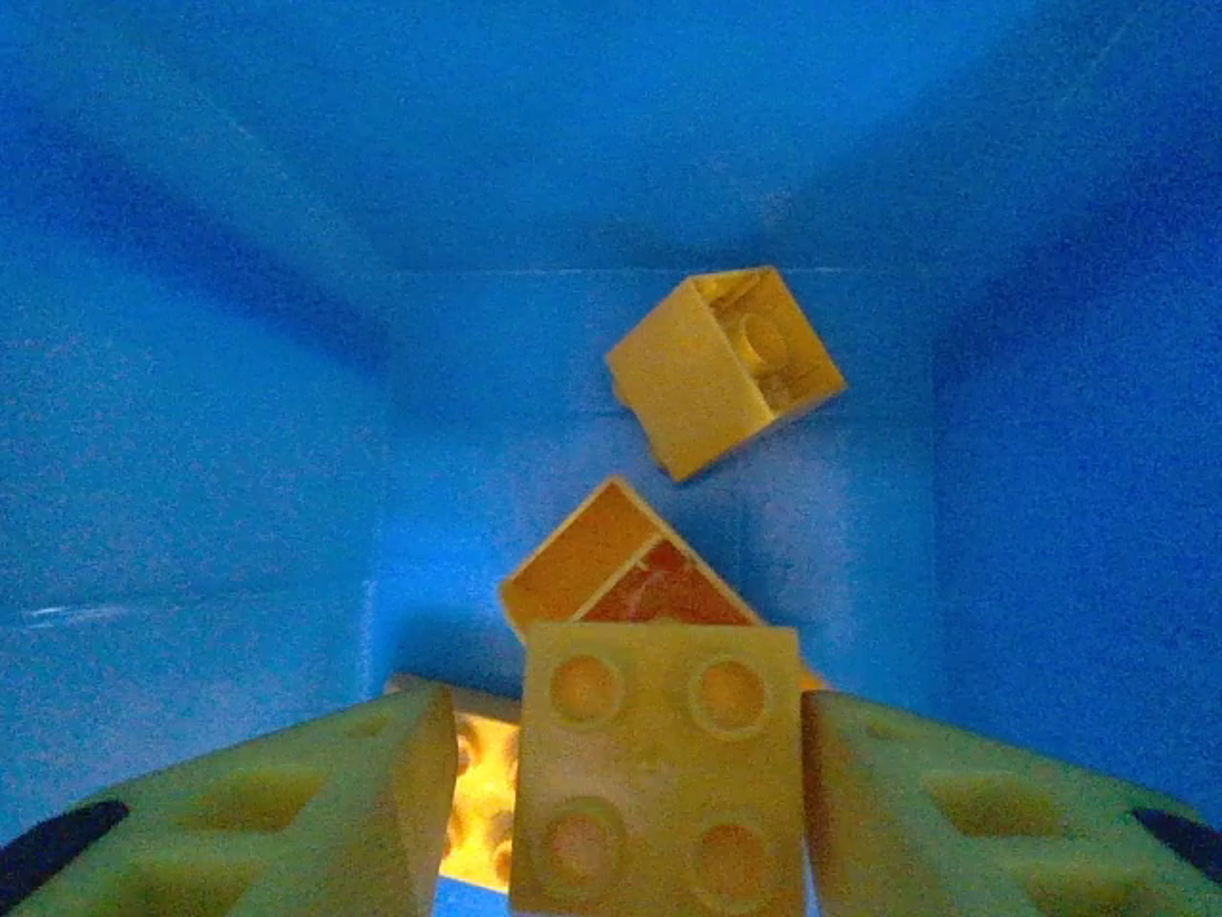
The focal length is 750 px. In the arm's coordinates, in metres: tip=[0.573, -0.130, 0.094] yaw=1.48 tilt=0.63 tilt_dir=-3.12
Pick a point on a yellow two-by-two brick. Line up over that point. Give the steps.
Yellow two-by-two brick: at (659, 774)
Going straight down, the gripper lands at: (620, 730)
Offset right in the image ≈ 0.005 m
Offset up in the image ≈ -0.003 m
Image right, in the arm's axes = (cos(yaw), sin(yaw)) = (cos(1.48), sin(1.48)) = (0.091, 0.996)
Image up, in the arm's axes = (-sin(yaw), cos(yaw)) = (-0.996, 0.091)
Move = offset right × image right + offset up × image up = 0.005 × (0.091, 0.996) + (-0.003) × (-0.996, 0.091) = (0.003, 0.005) m
Goal = tip + move = (0.573, -0.130) + (0.003, 0.005) = (0.576, -0.125) m
Length of the move = √(0.003² + 0.005²) = 0.006 m
Lined up already (within 0.02 m)? 0.006 < 0.02, so yes
